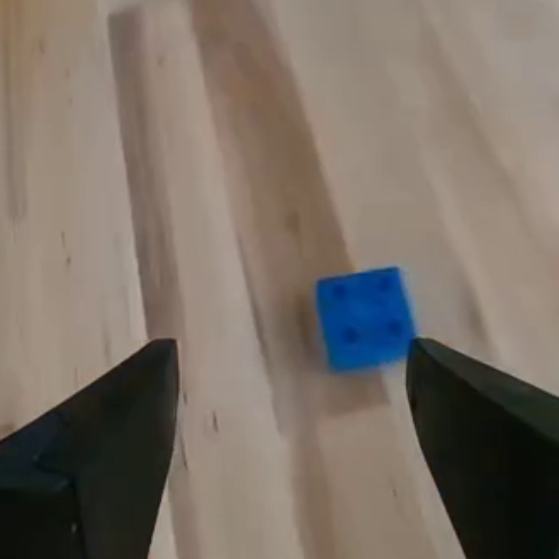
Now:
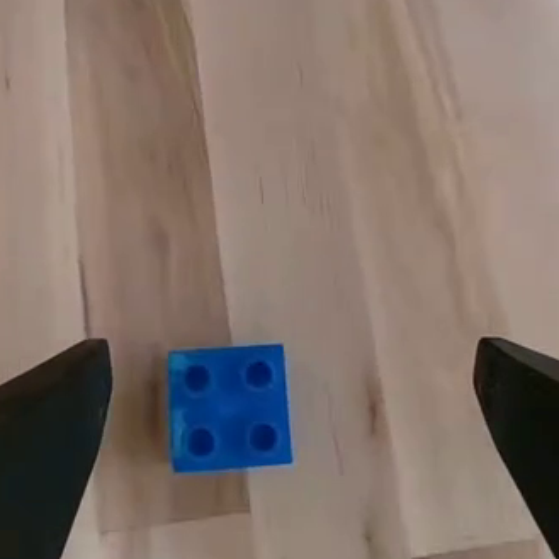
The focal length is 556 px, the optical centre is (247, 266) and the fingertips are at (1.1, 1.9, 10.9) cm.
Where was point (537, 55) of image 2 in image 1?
out of view
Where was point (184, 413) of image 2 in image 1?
[333, 317]
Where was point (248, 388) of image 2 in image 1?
[377, 294]
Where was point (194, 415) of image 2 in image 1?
[341, 317]
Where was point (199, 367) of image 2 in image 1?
[340, 285]
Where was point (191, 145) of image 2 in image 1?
[306, 157]
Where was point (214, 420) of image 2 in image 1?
[356, 319]
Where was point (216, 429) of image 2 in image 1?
[358, 325]
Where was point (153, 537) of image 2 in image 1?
[319, 434]
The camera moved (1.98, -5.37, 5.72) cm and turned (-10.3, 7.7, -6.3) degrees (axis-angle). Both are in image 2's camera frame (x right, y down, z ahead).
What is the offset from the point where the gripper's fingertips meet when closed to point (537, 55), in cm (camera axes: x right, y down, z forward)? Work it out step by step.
Same point in image 1: out of view, so can't triangulate
Depth ~ 19.6 cm
Right of the camera ~ 10.4 cm
Down from the camera ~ -7.5 cm
Offset = (right, down, depth) - fingertips = (10.4, -7.5, 19.6) - (1.1, 1.9, 10.9) = (9.3, -9.4, 8.7) cm
Is that point where the fingertips would close? no
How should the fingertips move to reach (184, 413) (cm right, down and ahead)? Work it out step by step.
Same point in image 1: (333, 317)
Lens distortion: small
Corrected for the turn = (333, 317) rotated by (10.3, -7.7, 6.3) degrees = (257, 222)
Disparity in y = 222 - 413 = -191 px
Pixels from centre = 222 - 266 = -44 px
Depth = (focal length * move down - pixels from centre * move ahead) / disparity = (556 * (-5.37) - (-44) * 5.72) / (-191) = (-2985.72 - (-251.68)) / (-191) = -2734.04 / (-191) = 14.3 cm
Right of the camera = (x - centre x) * depth / focal length = (184 - 247) * 14.3 / 556 = -1.6 cm
Down from the camera = (y - centre y) * depth / focal length = (413 - 266) * 14.3 / 556 = 3.8 cm
Offset = (right, down, depth) - fingertips = (-1.6, 3.8, 14.3) - (1.1, 1.9, 10.9) = (-2.7, 1.9, 3.4) cm
Is that point where the fingertips would close? no
